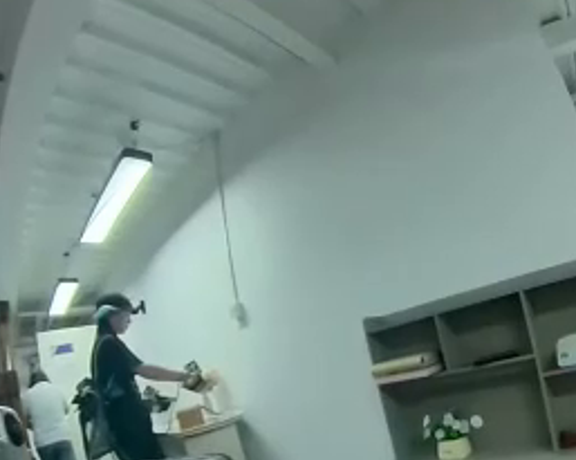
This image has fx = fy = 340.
[request] For this image, is the spot at (270, 447) less than 0.7m away from the camera?
A. Yes
B. No
[reply] B
[request] Compute the depth of the spot at (285, 142) in camera coordinates.
A. 1.1m
B. 1.9m
[reply] B
[request] Is the spot at (429, 400) out past 2.2m from the camera?
A. Yes
B. No
[reply] B
[request] Tell me the distance from the viewpoint to the spot at (175, 355).
A. 2.6m
B. 1.8m
C. 1.2m
[reply] A
[request] What depth does the camera see the spot at (442, 133) at?
A. 1.2m
B. 0.6m
[reply] A
